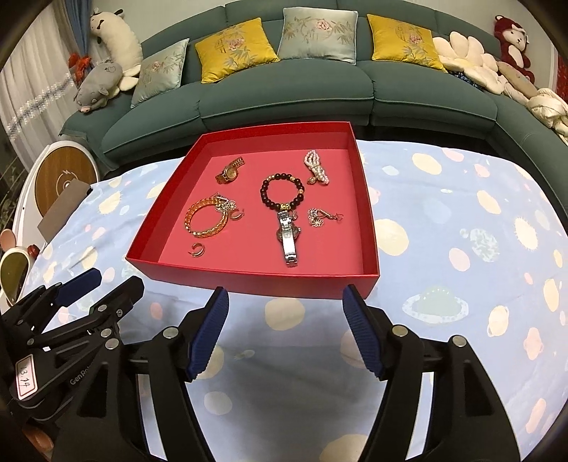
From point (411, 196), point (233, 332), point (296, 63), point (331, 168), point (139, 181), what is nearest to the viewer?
point (233, 332)

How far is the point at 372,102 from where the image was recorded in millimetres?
690

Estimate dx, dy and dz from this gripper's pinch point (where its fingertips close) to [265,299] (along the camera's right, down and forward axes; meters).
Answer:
(-0.019, 0.026, 0.064)

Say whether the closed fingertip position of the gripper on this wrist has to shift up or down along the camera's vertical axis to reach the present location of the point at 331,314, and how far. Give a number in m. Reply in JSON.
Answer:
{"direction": "down", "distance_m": 0.036}

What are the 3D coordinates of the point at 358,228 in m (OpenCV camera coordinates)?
(0.080, -0.002, 0.225)

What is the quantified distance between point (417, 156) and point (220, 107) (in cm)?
75.3

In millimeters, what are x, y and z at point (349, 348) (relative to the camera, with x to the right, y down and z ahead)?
(53, 97, 155)

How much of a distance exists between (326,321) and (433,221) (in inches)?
6.74

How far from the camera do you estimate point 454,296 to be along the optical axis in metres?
0.159

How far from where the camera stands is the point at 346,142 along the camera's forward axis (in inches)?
12.12

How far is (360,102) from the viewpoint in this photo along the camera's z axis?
2.272 ft

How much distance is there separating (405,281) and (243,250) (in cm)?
16.9

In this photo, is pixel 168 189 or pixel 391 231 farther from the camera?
pixel 168 189

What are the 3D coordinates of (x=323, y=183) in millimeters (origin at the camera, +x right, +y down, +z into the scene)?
(51, -62, 277)

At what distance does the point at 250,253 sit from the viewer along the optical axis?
0.227 metres

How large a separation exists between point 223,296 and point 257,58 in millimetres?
1188

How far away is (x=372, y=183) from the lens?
10.39 inches

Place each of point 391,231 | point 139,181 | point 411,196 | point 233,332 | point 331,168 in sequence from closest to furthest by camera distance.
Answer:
point 233,332, point 391,231, point 411,196, point 331,168, point 139,181

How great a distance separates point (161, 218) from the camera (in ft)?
0.801

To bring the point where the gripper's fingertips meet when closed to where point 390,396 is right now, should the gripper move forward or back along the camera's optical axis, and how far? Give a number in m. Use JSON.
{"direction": "back", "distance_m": 0.087}

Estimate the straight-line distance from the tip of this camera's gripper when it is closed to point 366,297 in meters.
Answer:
0.084

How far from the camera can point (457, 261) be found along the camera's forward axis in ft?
0.591

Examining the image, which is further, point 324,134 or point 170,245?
point 324,134

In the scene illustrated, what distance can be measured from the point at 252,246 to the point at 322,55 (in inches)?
43.75

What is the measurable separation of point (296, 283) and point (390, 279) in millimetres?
93

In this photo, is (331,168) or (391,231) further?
(331,168)

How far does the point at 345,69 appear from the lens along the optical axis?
0.706 m
